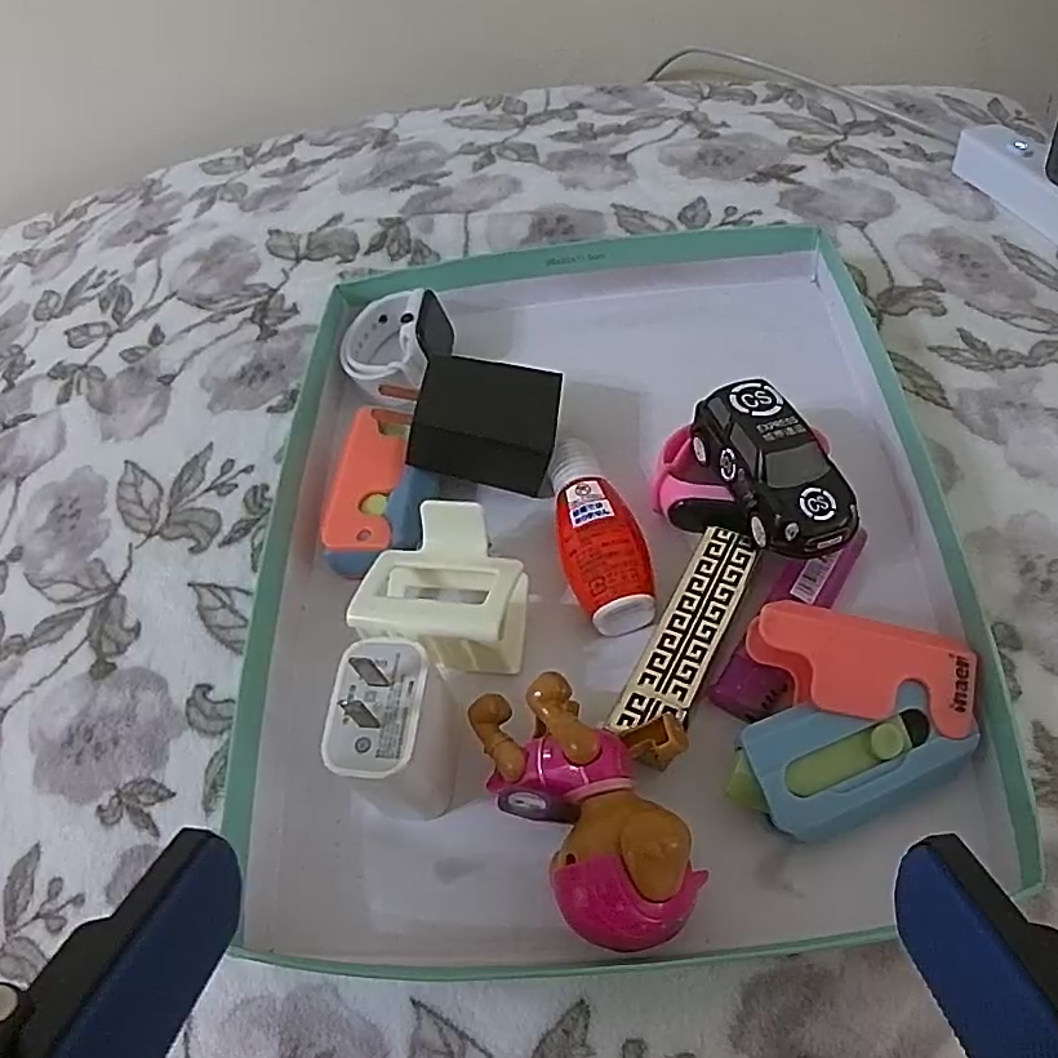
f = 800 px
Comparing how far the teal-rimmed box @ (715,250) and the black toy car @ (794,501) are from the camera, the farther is the teal-rimmed box.
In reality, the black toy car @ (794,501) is 0.034 metres wide.
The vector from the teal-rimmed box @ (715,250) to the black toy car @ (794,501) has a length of 0.166 metres.
